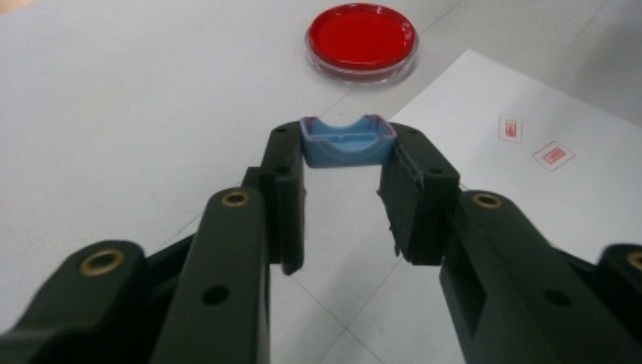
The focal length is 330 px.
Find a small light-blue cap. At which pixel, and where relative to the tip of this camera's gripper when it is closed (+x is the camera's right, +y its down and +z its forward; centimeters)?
[349, 141], offset (0.2, -0.5, -2.5)

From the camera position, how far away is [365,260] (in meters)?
0.157

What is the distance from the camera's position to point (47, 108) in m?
0.221

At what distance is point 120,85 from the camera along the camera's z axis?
23.2 centimetres

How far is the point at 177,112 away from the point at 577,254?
239mm

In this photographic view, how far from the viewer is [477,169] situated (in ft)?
0.604

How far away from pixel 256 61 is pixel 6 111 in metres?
0.171

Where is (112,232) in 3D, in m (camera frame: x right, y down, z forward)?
(-0.107, 0.026, 0.168)

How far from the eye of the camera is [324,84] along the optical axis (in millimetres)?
226

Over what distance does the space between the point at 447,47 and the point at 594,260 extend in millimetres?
169

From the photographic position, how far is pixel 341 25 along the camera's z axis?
0.796 feet

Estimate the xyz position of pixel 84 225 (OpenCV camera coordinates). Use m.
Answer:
(-0.125, 0.023, 0.171)

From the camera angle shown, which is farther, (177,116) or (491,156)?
(177,116)

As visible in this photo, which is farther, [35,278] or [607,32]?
[607,32]

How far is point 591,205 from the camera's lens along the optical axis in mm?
170

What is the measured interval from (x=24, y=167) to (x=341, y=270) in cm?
19.6

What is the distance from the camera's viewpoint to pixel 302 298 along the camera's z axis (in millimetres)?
148

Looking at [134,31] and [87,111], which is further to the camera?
[134,31]
